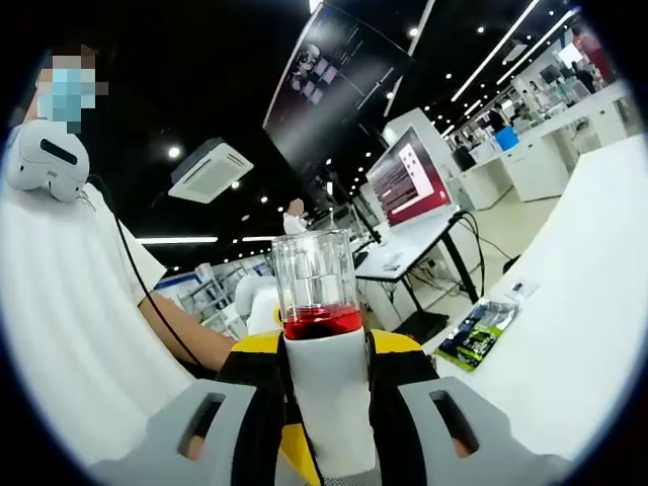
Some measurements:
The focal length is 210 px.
How distant is point 289,344 from point 274,369, in inches?
=> 0.7 inches
What depth would a depth sensor at the camera report for point 414,248, in inches?
=> 17.7 inches
whats closer to the camera point 274,369 or point 236,271
=> point 274,369
